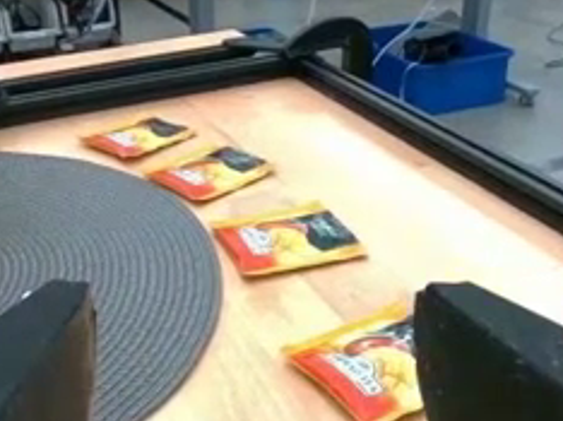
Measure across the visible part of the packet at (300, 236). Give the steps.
Actual size ≈ 7.4 cm
Edge pixels: (227, 250), (346, 228)
Apparent size = √((346 - 227)² + (250 - 228)²) = 121 px
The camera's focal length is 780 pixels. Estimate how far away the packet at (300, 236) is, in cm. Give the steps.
Depth = focal length · actual size / apparent size = 780 · 7.4 / 121 = 47.7 cm
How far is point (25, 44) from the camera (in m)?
2.171
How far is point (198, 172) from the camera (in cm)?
55.4
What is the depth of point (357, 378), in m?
0.347
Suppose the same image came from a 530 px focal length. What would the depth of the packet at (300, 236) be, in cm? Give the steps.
Depth = focal length · actual size / apparent size = 530 · 7.4 / 121 = 32.4 cm
